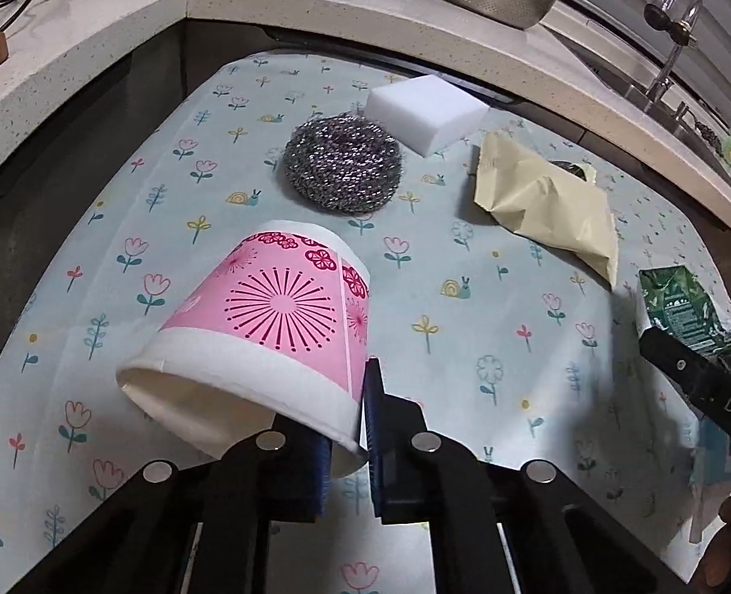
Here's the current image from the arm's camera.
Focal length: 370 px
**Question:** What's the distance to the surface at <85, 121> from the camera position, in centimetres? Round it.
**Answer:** It's about 22 cm away.

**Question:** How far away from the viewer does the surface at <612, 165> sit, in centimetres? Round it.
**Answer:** Close to 39 cm.

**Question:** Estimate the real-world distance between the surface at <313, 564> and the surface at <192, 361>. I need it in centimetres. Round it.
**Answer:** Estimated: 10 cm.

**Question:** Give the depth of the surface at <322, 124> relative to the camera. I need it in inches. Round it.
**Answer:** It's roughly 8 in from the lens.

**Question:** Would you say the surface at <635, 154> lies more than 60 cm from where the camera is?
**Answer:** nope

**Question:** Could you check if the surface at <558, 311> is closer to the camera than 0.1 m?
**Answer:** nope

